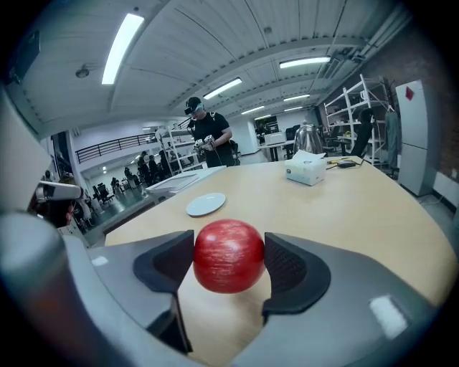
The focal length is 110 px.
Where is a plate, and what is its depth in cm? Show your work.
Pixel: (206, 205)
Endpoints: (185, 211), (225, 198)
Apparent size = √((225 - 185)² + (211 - 198)²) = 42 px
True size ≈ 15.3 cm
Depth = focal length × true size / apparent size = 110 × 15.3 / 42 = 40.1 cm
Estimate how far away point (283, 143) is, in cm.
211.4
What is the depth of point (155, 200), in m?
1.158
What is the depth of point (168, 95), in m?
2.355
